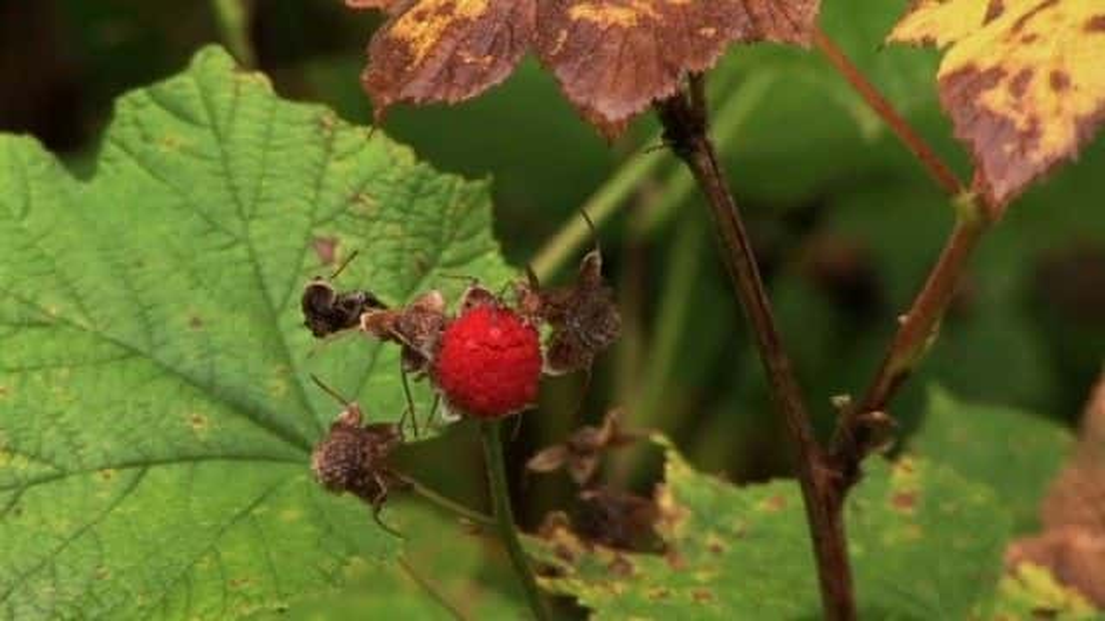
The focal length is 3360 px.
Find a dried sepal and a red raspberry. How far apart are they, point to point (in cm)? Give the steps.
Dried sepal: pixel (358, 459), depth: about 48.2 cm
Red raspberry: pixel (489, 363), depth: about 45.9 cm
Gap across the image: about 2.4 cm
Depth gap = 48.2 - 45.9 = 2.3 cm
Total distance = sqrt(gap across the image^2 + depth gap^2) = sqrt(2.4^2 + 2.3^2) = 3.3 cm
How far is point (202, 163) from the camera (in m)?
0.537
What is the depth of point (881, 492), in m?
0.587
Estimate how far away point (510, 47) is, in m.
0.444
